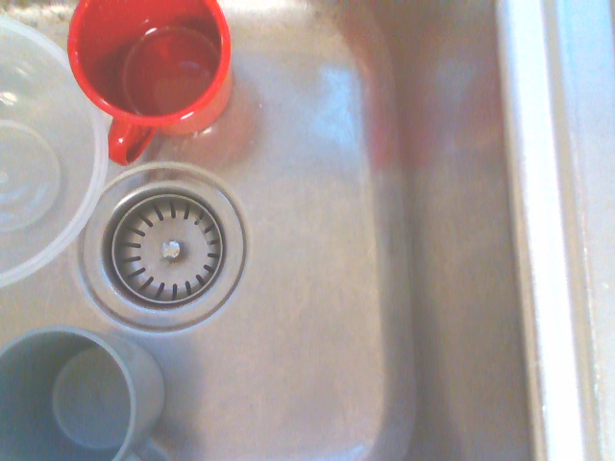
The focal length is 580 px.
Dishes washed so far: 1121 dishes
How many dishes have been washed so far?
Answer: So far, 1121 dishes have been washed.
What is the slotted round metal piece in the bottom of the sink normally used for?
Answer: Catching food scraps while water drains
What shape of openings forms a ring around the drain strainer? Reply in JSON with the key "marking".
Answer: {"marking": "short narrow slots"}
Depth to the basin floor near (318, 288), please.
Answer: It's roughly 0.387 m from the lens.
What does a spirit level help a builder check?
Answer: It helps a builder check whether a surface is perfectly horizontal or vertical.
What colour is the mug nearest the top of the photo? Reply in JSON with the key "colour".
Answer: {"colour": "red"}
